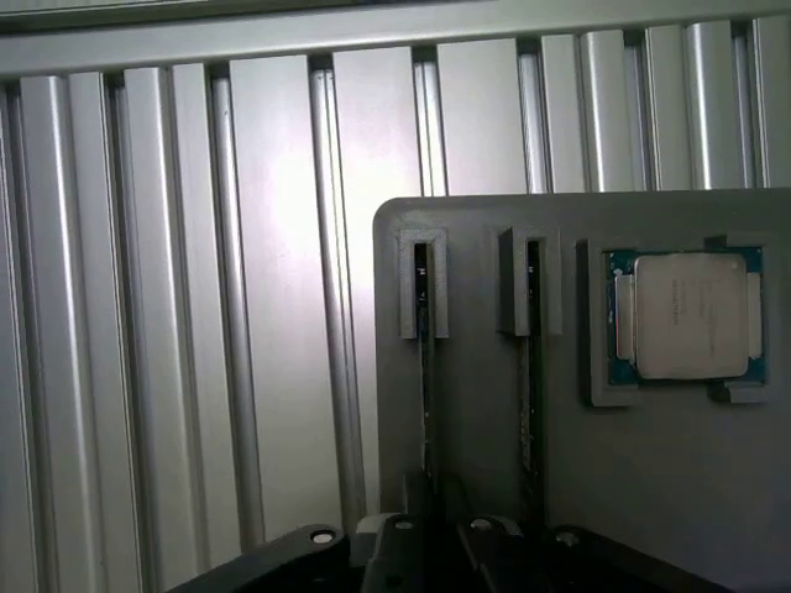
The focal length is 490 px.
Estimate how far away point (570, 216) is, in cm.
17.4
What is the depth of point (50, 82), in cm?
18.7
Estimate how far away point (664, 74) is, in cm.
18.3
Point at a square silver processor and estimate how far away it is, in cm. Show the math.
Pixel: (690, 295)
Opposite edges: (689, 253), (693, 378)
Size in pixels = √((693 − 689)² + (378 − 253)²) = 125 px
Actual size ≈ 4.2 cm
Distance = focal length × actual size ÷ size in pixels = 490 × 4.2 ÷ 125 = 16.5 cm
